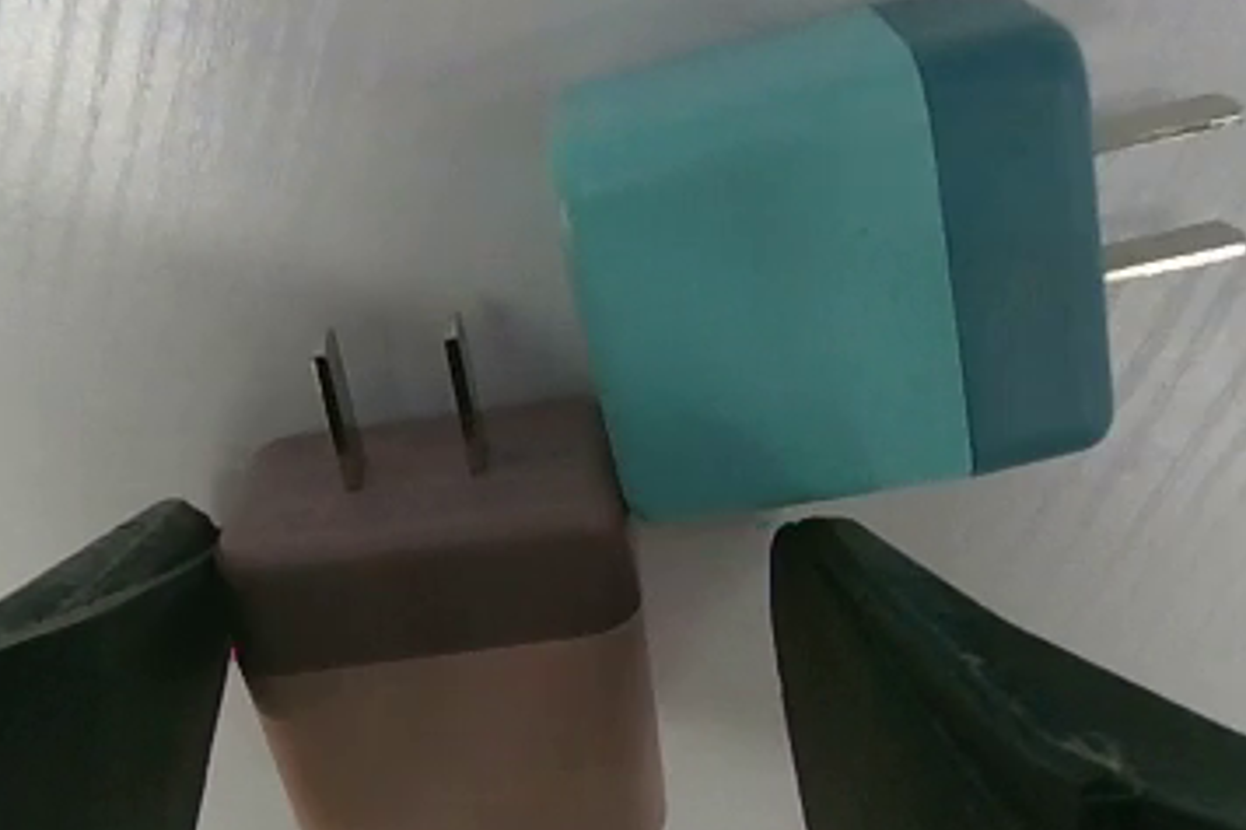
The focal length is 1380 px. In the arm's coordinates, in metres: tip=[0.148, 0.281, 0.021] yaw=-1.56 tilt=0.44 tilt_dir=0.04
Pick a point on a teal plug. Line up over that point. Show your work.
Teal plug: at (838, 260)
Spot straight below the gripper: (499, 542)
Error right in the image ≈ 0.029 m
Error up in the image ≈ 0.039 m
Image right, in the arm's axes = (cos(yaw), sin(yaw)) = (cos(-1.56), sin(-1.56)) = (0.011, -1.000)
Image up, in the arm's axes = (-sin(yaw), cos(yaw)) = (1.000, 0.011)
Move = error right * image right + error up * image up = 0.029 * (0.011, -1.000) + 0.039 * (1.000, 0.011) = (0.039, -0.029) m
Goal = tip + move = (0.148, 0.281) + (0.039, -0.029) = (0.187, 0.252) m
Distance to move = sqrt(0.039^2 + (-0.029)^2) = 0.049 m
Lined up before the move (within 0.02 m)? 0.049 >= 0.02, so no
